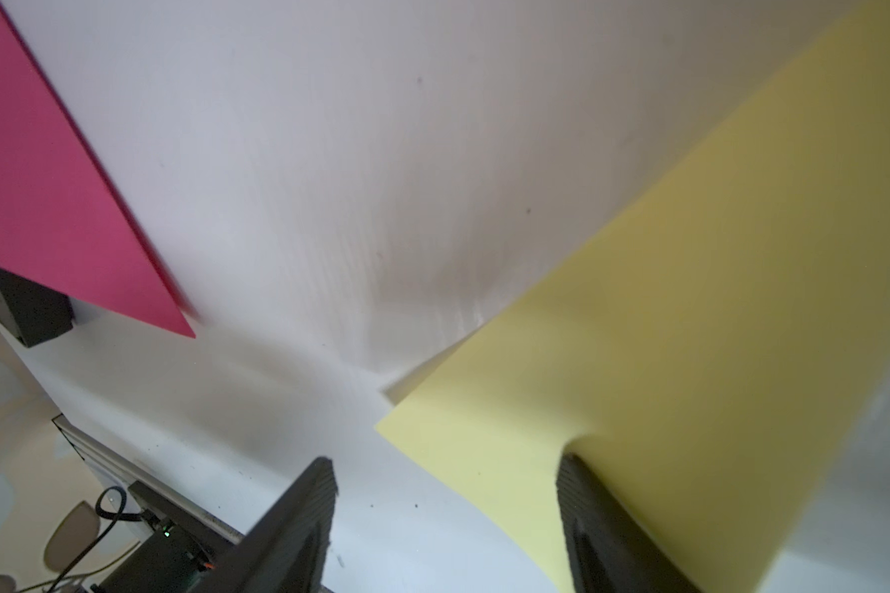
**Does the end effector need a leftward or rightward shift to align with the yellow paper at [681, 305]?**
Right.

